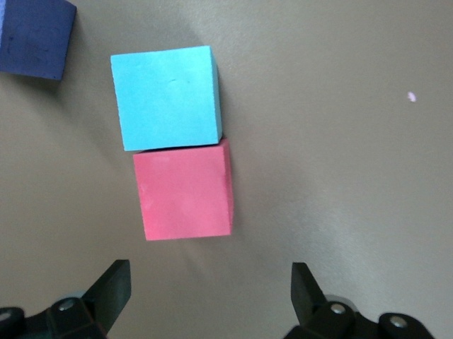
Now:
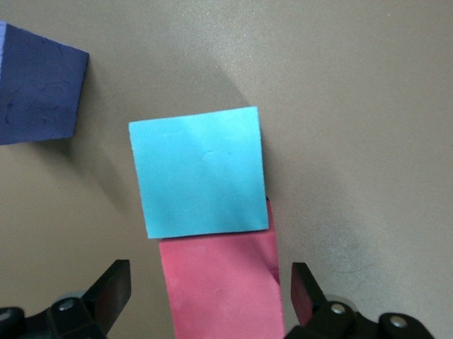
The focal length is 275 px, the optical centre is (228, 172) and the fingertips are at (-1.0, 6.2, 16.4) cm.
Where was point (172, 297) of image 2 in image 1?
[143, 200]
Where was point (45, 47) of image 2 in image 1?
out of view
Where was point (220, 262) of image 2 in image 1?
[181, 170]
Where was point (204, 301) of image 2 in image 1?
[168, 203]
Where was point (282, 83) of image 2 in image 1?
[239, 40]
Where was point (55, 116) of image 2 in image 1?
[47, 58]
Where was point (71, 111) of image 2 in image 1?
[60, 56]
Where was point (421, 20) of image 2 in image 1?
out of view
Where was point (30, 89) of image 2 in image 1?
[27, 28]
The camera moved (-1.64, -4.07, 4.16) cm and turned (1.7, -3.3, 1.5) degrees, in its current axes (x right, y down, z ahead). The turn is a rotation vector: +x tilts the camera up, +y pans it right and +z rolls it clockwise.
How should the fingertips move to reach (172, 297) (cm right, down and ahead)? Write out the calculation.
Match in image 1: (143, 200)
Lens distortion: small
With the camera's turn undone = (143, 200) rotated by (-1.7, 3.3, -1.5) degrees = (161, 210)
Parallax in y = 210 - 297 = -87 px
Pixels from centre = 210 - 172 = 38 px
Depth = (focal length · move down - pixels from centre · move ahead) / parallax = (275 · (-4.07) - 38 · 4.16) / (-87) = (-1119.25 - 158.08) / (-87) = -1277.33 / (-87) = 14.7 cm
Right of the camera = (x - centre x) · depth / focal length = (172 - 228) · 14.7 / 275 = -3.0 cm
Down from the camera = (y - centre y) · depth / focal length = (297 - 172) · 14.7 / 275 = 6.7 cm
From the fingertips = (right, down, depth) - fingertips = (-3.0, 6.7, 14.7) - (-1.0, 6.2, 16.4) = (-2.0, 0.5, -1.7) cm
Would the fingertips close on that exact spot? maybe
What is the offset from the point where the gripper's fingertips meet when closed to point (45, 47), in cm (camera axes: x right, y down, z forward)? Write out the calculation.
Match in image 1: out of view, so can't triangulate
Depth by eye ≈ 14.6 cm
Right of the camera = (x - centre x) · depth / focal length = (45 - 228) · 14.6 / 275 = -9.7 cm
Down from the camera = (y - centre y) · depth / focal length = (47 - 172) · 14.6 / 275 = -6.6 cm
From the fingertips = (right, down, depth) - fingertips = (-9.7, -6.6, 14.6) - (-1.0, 6.2, 16.4) = (-8.7, -12.8, -1.8) cm
Would the fingertips close on that exact spot? no
